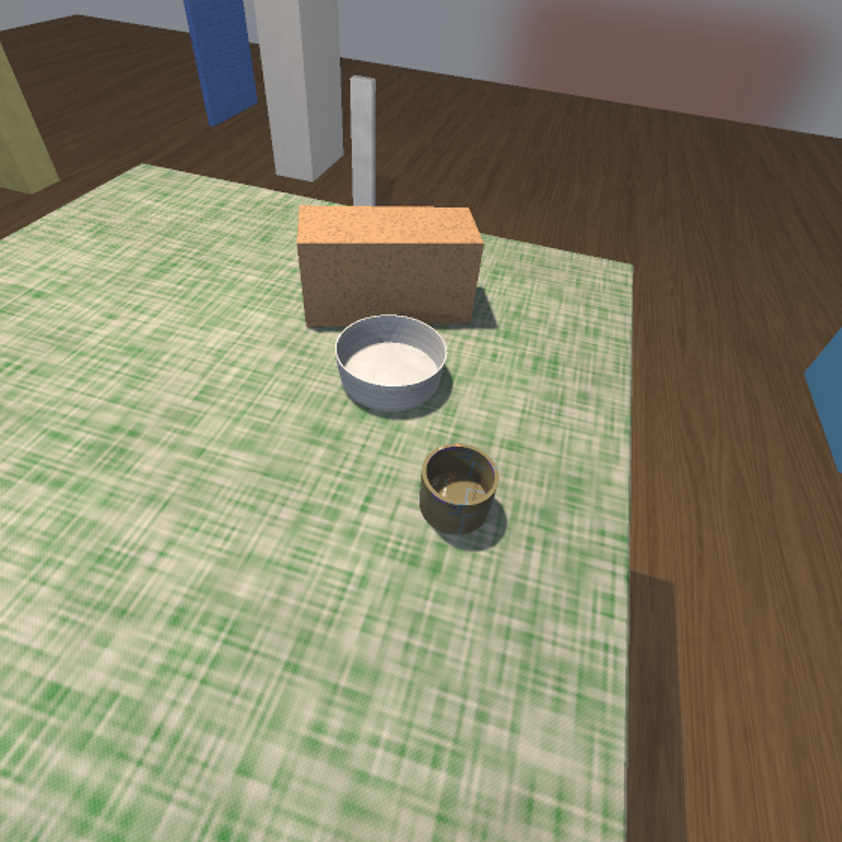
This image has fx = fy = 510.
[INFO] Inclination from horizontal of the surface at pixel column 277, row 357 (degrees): 0°
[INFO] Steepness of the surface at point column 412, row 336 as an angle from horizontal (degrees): 83°
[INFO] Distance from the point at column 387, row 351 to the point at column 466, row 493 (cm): 13.9 centimetres
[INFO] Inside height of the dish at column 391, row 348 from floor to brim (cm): 2.3 centimetres
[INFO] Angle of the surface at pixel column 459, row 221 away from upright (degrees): 90°
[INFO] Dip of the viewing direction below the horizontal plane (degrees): 47°
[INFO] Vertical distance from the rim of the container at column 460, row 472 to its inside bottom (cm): 2.4 centimetres
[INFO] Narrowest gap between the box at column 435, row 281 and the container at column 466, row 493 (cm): 15.1 centimetres
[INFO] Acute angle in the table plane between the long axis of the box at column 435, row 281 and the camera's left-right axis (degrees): 7°
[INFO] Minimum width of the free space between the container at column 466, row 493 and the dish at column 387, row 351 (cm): 5.7 centimetres
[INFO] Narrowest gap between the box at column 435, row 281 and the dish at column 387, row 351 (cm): 2.1 centimetres
